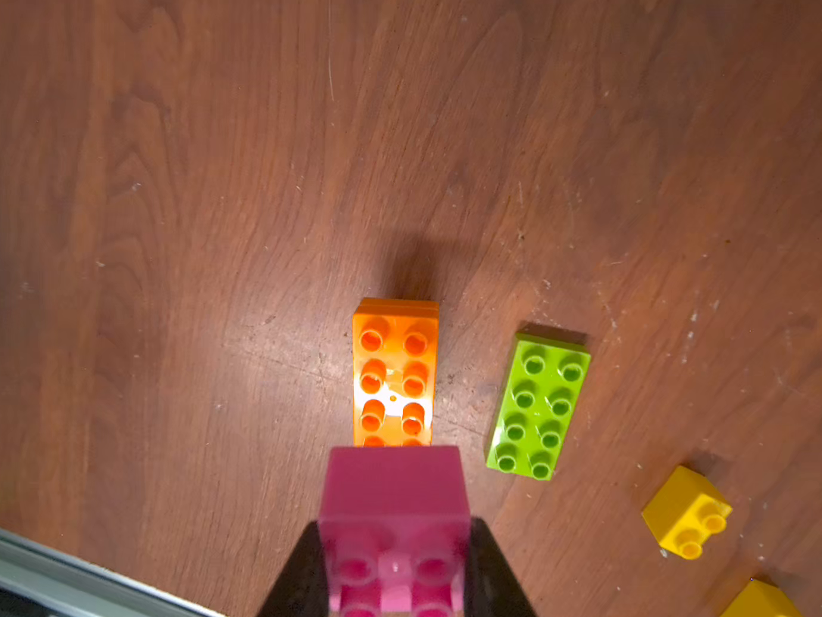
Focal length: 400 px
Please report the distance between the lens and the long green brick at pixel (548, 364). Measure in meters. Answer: 0.176 m
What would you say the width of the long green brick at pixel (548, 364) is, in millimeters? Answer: 30 mm
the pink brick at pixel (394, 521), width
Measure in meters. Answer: 0.030 m
